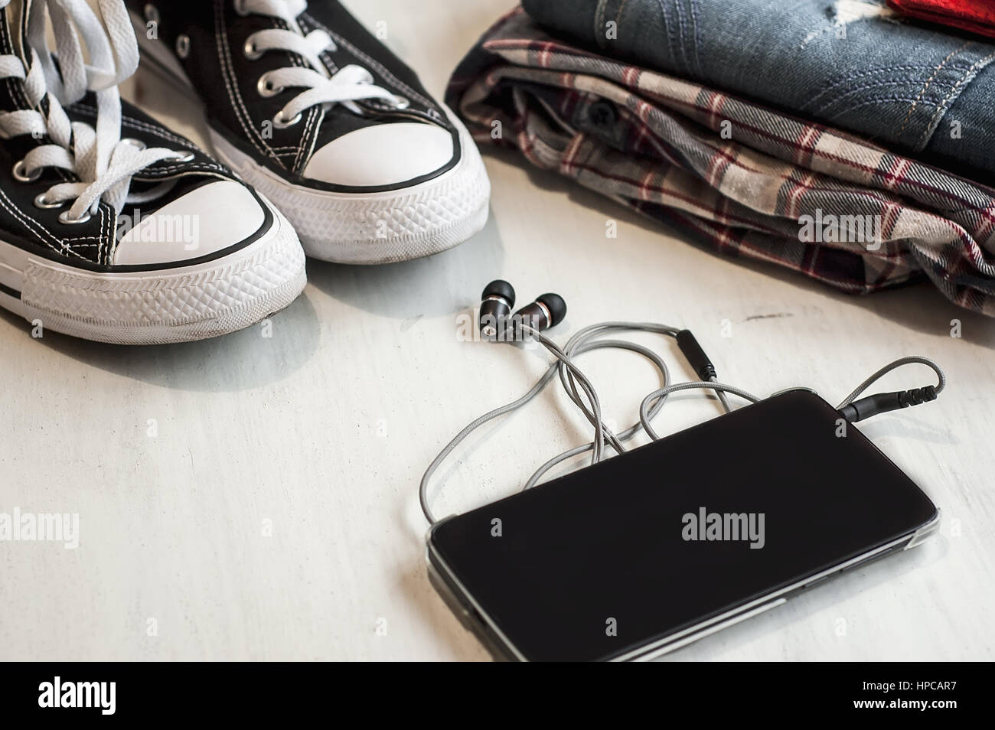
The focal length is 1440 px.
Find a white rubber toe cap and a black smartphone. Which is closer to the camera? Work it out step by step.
White rubber toe cap: at (381, 154), depth ≈ 55.7 cm
Black smartphone: at (679, 533), depth ≈ 47.7 cm
Comparison: 47.7 < 55.7
Closer to the camera: black smartphone
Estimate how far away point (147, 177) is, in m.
0.555
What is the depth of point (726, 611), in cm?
46.2
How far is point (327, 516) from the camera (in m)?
0.506
